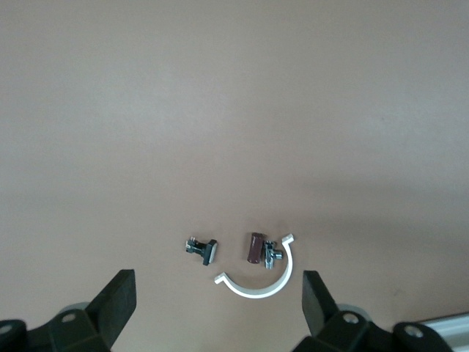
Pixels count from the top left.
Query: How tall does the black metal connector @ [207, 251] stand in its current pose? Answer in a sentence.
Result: I'd say 2.8 cm.
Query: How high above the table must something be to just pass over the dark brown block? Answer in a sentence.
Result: It reaches 2.3 cm.
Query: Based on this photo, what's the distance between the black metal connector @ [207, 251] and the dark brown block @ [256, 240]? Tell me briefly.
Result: Somewhere around 10.8 cm.
